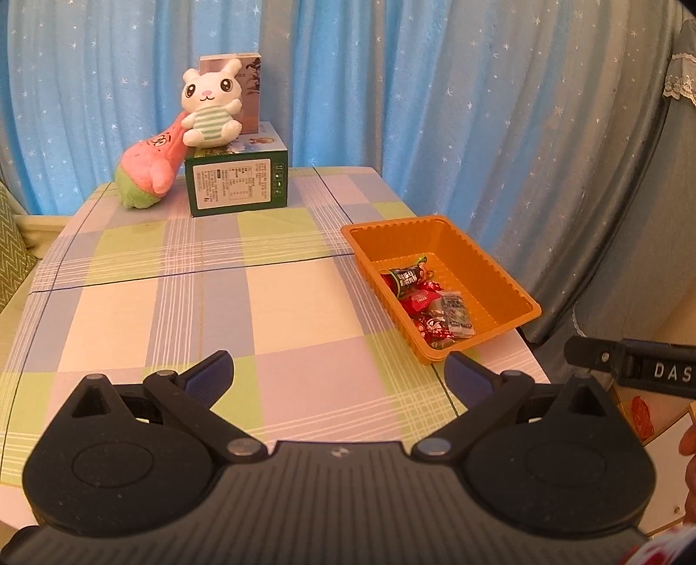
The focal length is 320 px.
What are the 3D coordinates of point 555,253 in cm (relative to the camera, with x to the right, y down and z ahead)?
(83.3, -8.2, 105.5)

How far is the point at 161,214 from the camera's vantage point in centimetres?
61.5

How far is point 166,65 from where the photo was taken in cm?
72.4

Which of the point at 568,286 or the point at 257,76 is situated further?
the point at 568,286

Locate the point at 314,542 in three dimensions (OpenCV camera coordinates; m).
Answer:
(-0.004, 0.041, 0.037)

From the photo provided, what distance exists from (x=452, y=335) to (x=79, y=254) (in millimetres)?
678

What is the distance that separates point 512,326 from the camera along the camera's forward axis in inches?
15.02

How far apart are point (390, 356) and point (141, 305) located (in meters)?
0.37

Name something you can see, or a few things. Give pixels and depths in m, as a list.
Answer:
- pink plush (148, 165): 0.575 m
- orange plastic tray (500, 278): 0.468 m
- green box (237, 185): 0.609 m
- white rabbit plush (211, 109): 0.534 m

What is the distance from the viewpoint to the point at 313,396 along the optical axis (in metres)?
0.36

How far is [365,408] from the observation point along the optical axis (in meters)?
0.35

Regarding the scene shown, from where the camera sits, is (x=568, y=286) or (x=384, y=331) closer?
(x=384, y=331)

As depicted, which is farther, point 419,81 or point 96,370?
point 419,81

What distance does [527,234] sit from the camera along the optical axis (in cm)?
110.3

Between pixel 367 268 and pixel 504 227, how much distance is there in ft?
3.03

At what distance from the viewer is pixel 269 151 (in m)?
0.59

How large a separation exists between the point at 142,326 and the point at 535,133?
1.18 metres

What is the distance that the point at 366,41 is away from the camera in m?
0.69
